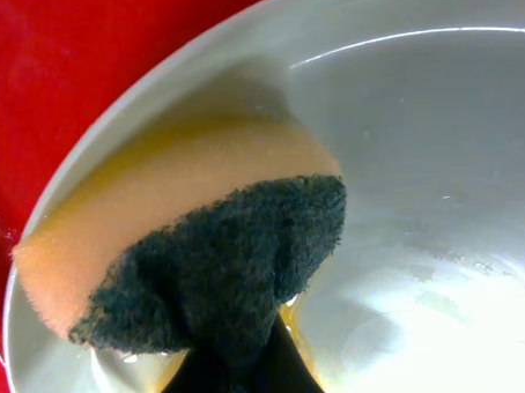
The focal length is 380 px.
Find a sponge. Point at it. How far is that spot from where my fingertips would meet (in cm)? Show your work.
Where the fingertips would meet: pixel (243, 318), depth ~ 9.5 cm
Sponge: pixel (189, 237), depth ~ 7.2 cm
Ahead = object depth - fingertip depth = 7.2 - 9.5 = -2.3 cm
Right of the fingertips ~ -1.0 cm
Down from the fingertips ~ -2.4 cm
Total distance = sqrt(ahead**2 + right**2 + down**2) = sqrt((-2.3)**2 + (-1.0)**2 + (-2.4)**2) = 3.5 cm
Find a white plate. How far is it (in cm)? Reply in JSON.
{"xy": [443, 74], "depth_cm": 7.2}
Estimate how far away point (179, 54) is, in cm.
7.4
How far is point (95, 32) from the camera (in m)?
0.073
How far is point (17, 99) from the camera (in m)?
0.079
